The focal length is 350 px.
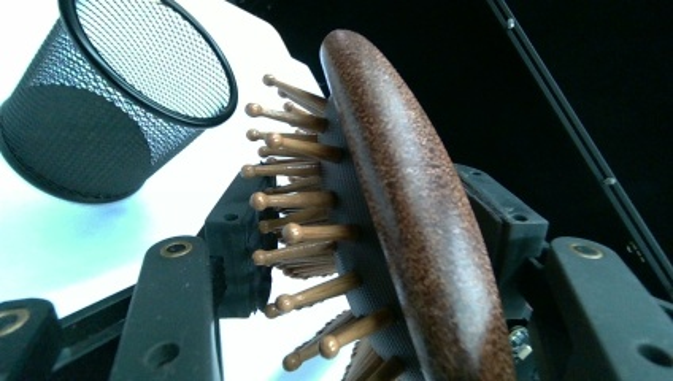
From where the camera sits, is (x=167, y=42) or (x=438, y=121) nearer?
(x=167, y=42)

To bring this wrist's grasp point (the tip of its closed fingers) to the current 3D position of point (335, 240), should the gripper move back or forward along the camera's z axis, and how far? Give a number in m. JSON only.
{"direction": "back", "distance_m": 0.023}

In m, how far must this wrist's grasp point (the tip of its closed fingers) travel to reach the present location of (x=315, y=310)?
0.244

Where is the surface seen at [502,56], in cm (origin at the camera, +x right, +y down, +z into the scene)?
(52.6, -42.6, 108.6)

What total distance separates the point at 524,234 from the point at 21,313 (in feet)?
0.328

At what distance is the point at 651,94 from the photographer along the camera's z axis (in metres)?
0.901

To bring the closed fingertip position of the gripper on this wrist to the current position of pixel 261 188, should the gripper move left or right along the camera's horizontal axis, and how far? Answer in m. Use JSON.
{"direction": "left", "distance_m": 0.033}

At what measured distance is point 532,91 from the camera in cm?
105.5

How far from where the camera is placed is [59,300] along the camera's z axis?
0.174m

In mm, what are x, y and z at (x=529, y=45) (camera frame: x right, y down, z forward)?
(582, -439, 1031)

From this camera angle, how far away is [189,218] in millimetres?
261

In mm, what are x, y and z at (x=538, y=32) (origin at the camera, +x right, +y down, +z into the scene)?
(605, -473, 1020)

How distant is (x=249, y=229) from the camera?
3.43 inches

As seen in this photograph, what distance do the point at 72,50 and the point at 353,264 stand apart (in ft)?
0.493

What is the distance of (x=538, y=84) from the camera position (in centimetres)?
103.3

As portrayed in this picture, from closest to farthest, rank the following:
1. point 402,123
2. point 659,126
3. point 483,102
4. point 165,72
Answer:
1. point 402,123
2. point 165,72
3. point 659,126
4. point 483,102

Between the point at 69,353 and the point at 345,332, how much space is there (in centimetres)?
5.1

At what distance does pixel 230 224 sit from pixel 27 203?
0.562ft

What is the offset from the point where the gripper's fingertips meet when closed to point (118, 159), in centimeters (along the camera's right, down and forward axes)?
(-12.6, -1.9, 7.1)

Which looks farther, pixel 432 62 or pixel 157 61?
pixel 432 62

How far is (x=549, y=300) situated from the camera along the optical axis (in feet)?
0.238

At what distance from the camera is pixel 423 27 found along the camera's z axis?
1204mm

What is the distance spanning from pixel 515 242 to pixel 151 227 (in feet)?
0.745

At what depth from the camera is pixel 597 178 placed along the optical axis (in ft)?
3.246

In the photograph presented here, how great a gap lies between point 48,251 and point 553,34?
1.240 metres

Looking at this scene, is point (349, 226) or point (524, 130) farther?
point (524, 130)

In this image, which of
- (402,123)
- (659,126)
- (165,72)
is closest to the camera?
(402,123)
